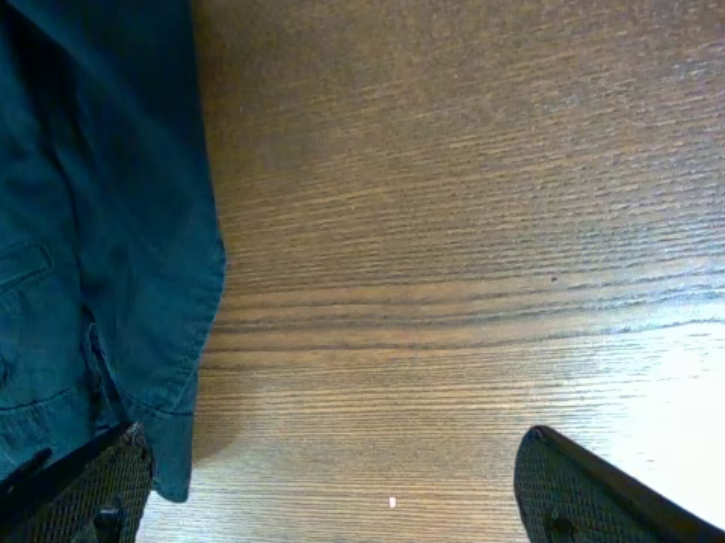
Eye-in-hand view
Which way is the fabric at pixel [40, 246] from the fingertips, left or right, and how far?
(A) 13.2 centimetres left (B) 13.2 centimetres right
(A) 13.2 centimetres left
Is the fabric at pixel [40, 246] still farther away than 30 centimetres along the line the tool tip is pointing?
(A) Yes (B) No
(B) No
